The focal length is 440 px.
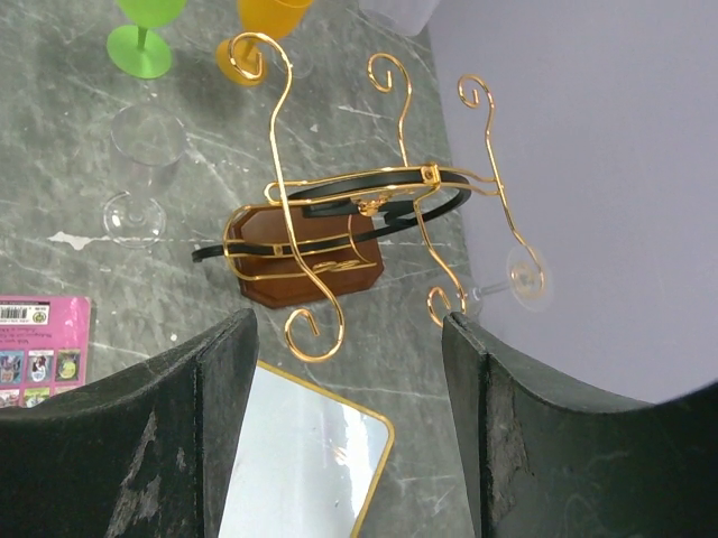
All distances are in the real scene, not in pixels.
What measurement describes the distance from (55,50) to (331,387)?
0.528 meters

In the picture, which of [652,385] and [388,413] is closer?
[652,385]

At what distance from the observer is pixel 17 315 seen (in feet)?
1.421

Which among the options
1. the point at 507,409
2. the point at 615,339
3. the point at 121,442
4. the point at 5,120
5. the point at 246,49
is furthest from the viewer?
the point at 246,49

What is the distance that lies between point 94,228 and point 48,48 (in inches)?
8.74

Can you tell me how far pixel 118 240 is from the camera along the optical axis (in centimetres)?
50.0

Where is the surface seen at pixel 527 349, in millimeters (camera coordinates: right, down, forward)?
(243, 126, 667)

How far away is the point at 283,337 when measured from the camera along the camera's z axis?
57.2cm

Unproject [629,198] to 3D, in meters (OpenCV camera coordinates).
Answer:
(0.321, -0.082, 0.536)

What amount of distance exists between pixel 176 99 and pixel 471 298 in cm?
45.3

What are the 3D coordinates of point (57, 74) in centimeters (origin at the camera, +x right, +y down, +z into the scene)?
(-36.0, -22.3, 50.7)

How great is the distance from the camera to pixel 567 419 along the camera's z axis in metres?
0.063

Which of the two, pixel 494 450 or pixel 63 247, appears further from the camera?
pixel 63 247

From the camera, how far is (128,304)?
1.609 ft

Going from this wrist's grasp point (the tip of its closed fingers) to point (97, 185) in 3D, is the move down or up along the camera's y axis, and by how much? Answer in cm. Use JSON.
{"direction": "up", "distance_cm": 10.9}

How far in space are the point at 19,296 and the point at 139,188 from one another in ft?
0.614

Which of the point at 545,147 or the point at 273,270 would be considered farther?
the point at 545,147

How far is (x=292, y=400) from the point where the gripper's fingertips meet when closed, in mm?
362

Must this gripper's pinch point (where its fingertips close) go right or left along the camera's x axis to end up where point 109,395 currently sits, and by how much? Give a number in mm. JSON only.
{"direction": "left", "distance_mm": 40}

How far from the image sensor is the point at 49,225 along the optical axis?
1.540 ft

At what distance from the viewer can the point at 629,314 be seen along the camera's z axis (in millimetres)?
535

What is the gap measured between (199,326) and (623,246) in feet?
1.726

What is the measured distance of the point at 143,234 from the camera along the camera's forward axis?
51.4 centimetres

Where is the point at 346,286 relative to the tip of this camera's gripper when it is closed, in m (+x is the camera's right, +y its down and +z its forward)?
(-0.027, 0.012, 0.473)

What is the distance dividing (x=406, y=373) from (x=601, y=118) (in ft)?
1.435

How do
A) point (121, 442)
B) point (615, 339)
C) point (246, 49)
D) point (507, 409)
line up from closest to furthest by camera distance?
point (121, 442) → point (507, 409) → point (615, 339) → point (246, 49)

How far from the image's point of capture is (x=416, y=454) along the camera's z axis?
0.632 meters
